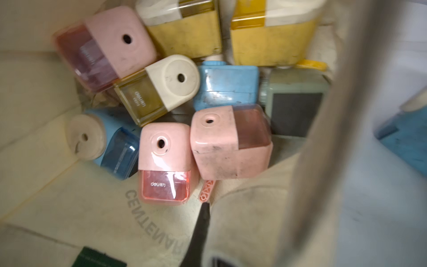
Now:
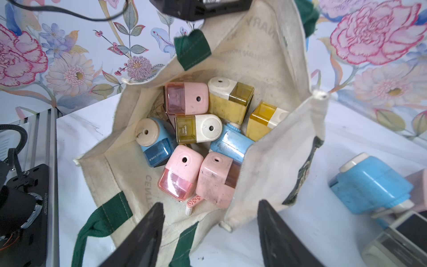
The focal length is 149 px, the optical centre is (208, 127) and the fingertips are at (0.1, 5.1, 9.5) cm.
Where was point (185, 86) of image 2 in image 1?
[90, 26]
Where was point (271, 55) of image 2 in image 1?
out of view
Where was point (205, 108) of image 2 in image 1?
[149, 51]
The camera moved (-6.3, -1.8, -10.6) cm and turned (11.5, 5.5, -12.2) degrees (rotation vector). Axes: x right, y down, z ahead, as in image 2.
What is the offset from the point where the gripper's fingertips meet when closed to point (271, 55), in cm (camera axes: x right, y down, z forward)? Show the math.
Match in image 1: out of view, so can't triangulate
Depth by eye ~ 21.2 cm
Right of the camera ~ 8.9 cm
Down from the camera ~ -9.6 cm
Offset = (right, down, depth) - fingertips = (8.9, -9.6, 21.2) - (0.1, 5.1, 9.5) = (8.8, -14.7, 11.7) cm
Is that point where the fingertips would close? no
